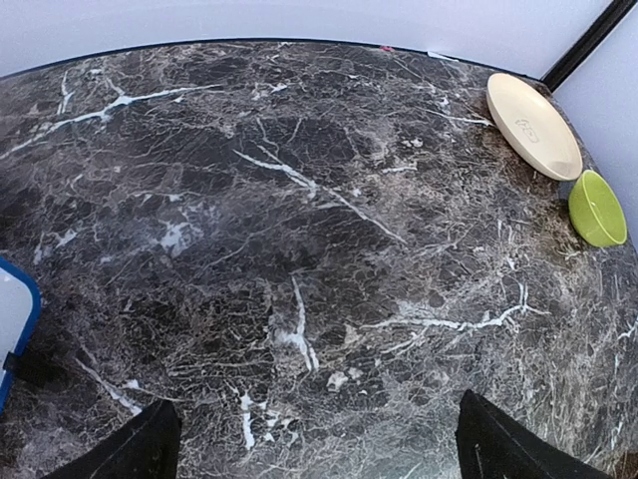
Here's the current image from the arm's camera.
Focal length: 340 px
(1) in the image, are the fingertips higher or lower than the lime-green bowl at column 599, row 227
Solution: lower
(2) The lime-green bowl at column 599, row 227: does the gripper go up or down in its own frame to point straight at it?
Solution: down
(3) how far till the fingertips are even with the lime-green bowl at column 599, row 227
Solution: roughly 242 mm
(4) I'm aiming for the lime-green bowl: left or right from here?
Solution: right
